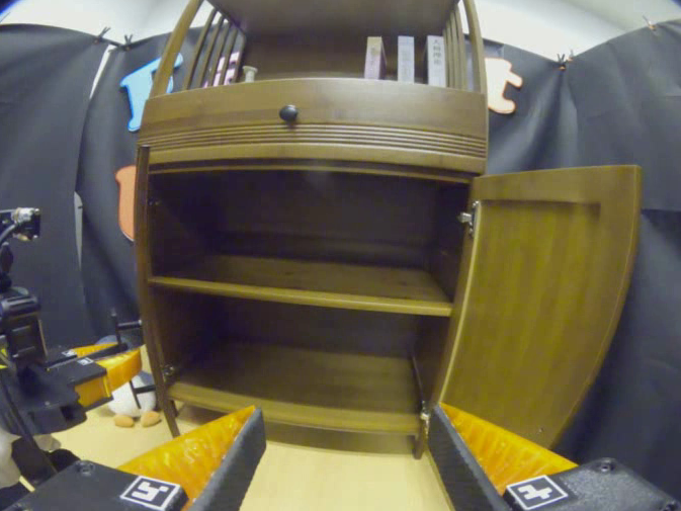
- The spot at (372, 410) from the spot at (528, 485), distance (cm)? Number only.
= 60
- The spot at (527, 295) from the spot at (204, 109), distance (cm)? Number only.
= 53
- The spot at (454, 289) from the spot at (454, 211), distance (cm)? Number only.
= 16
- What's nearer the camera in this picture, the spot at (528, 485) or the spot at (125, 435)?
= spot at (528, 485)
